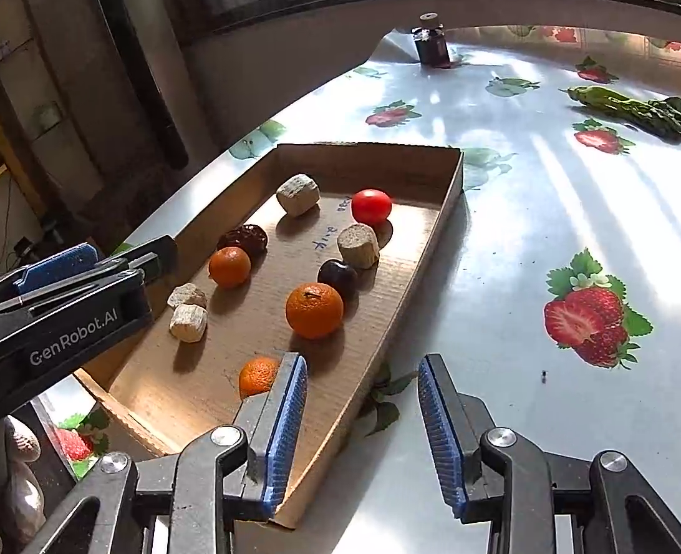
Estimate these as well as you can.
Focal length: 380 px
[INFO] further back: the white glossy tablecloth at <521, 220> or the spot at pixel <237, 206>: the spot at pixel <237, 206>
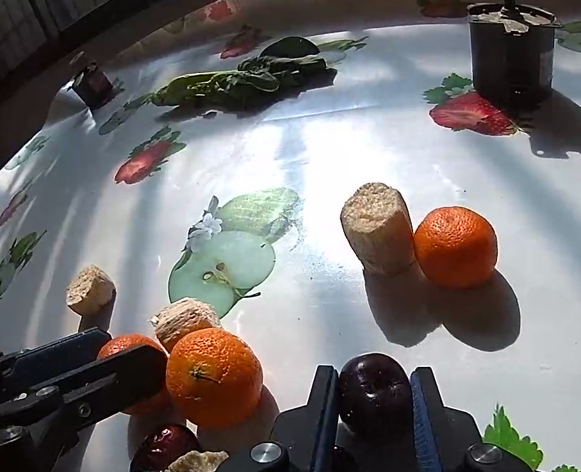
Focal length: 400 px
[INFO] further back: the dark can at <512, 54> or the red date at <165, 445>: the dark can
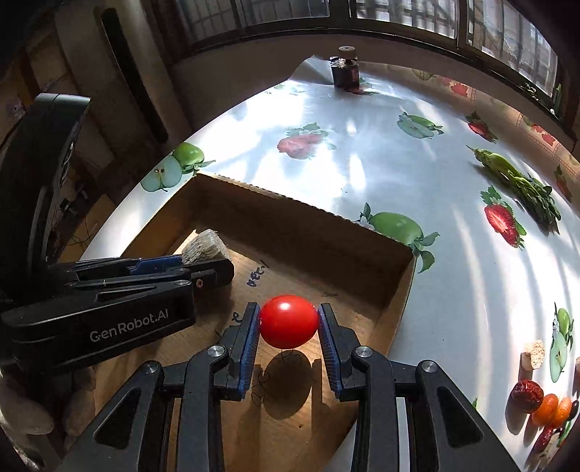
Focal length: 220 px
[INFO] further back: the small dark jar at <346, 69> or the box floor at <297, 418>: the small dark jar
